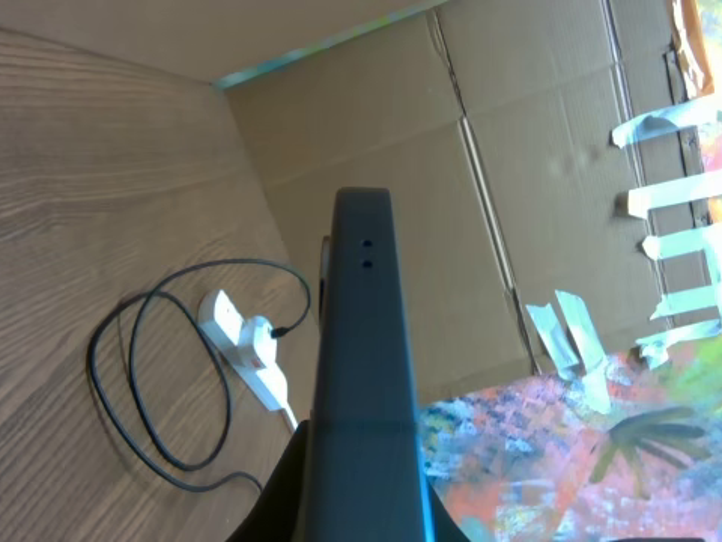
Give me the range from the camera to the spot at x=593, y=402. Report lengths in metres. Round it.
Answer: 1.15 metres
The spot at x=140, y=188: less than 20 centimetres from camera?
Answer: no
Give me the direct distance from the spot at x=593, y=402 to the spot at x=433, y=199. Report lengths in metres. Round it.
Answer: 0.62 metres
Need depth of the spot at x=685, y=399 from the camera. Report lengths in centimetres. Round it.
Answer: 114 centimetres
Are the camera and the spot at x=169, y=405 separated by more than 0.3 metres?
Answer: yes
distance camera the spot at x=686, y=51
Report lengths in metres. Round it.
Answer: 0.93 metres
